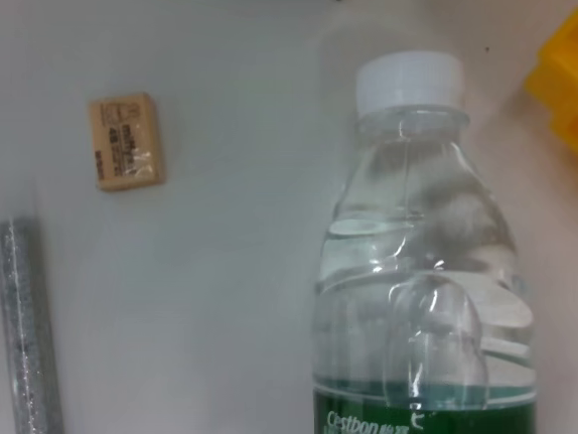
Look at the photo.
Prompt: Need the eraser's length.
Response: 0.033 m

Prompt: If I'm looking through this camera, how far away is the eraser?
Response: 0.212 m

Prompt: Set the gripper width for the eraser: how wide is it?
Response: 0.023 m

